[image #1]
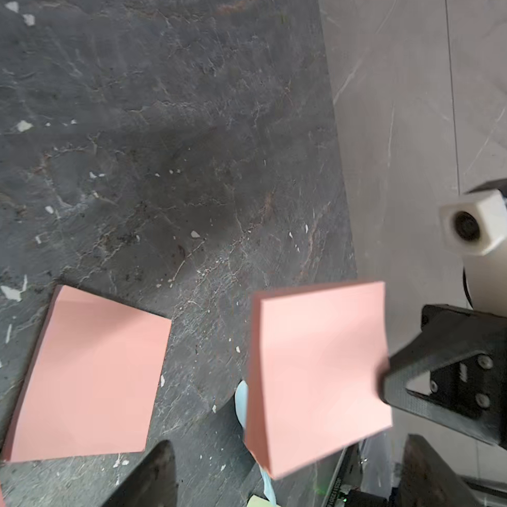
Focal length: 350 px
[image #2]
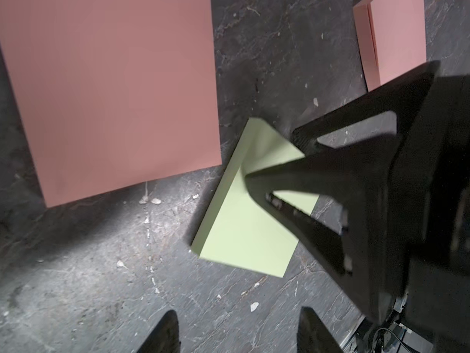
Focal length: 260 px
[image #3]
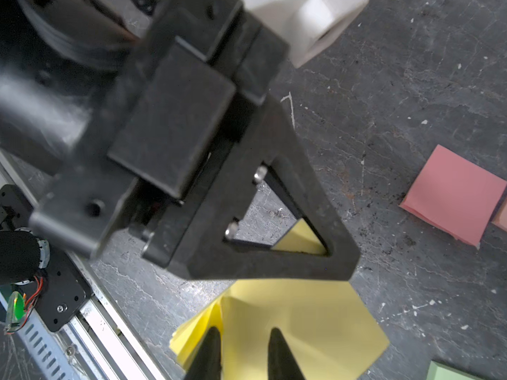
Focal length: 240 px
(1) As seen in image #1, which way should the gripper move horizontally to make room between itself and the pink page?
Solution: right
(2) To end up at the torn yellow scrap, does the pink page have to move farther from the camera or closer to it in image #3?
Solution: closer
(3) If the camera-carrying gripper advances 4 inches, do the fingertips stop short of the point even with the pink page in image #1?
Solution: no
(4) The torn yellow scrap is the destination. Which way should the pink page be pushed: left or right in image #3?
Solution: left
